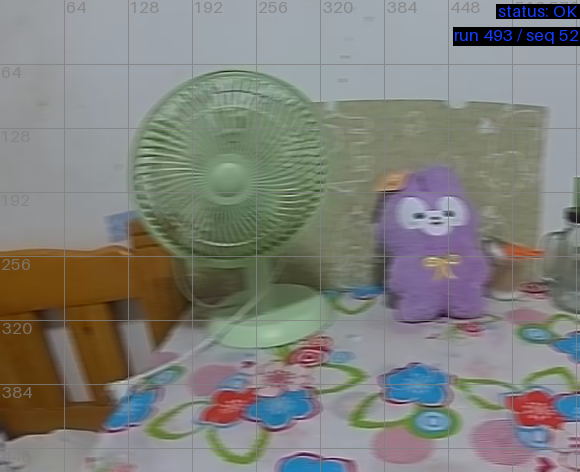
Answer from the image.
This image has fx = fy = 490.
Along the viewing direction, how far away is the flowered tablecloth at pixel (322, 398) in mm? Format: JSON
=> {"value_mm": 460}
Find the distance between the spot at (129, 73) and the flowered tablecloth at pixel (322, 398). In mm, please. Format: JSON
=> {"value_mm": 563}
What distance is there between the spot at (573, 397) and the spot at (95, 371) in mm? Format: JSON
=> {"value_mm": 749}
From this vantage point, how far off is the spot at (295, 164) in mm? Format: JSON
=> {"value_mm": 506}
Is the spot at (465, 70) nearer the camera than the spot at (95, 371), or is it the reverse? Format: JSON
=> {"value": "spot at (465, 70)"}
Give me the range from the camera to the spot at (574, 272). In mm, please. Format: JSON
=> {"value_mm": 571}
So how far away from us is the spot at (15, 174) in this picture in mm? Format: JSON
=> {"value_mm": 762}
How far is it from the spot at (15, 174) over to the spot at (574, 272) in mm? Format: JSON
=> {"value_mm": 896}
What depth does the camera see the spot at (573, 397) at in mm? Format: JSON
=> {"value_mm": 395}
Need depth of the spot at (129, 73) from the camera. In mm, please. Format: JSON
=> {"value_mm": 708}
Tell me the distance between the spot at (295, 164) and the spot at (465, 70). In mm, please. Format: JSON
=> {"value_mm": 330}
